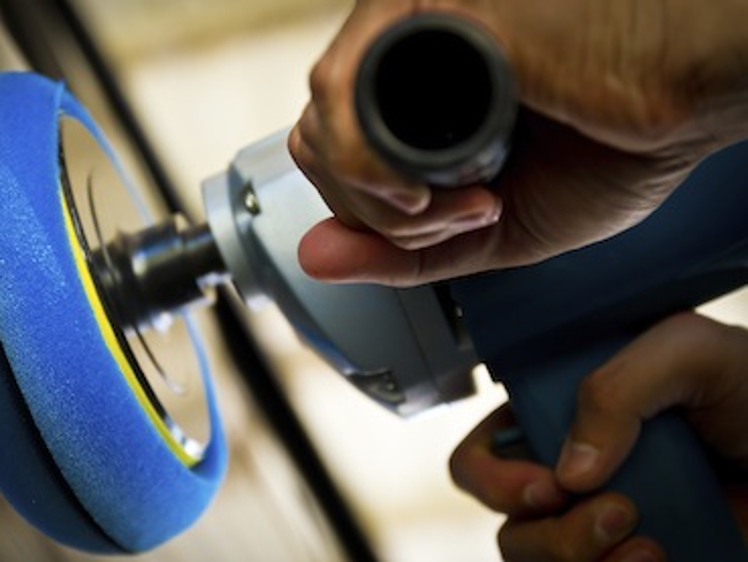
0.76 in wide hole, the cylindrical handle grip seen at [438, 100] pass or not
No.

Say which is nearer to the lens: the cylindrical handle grip seen at [438, 100] or the blue foam polishing pad.
The cylindrical handle grip.

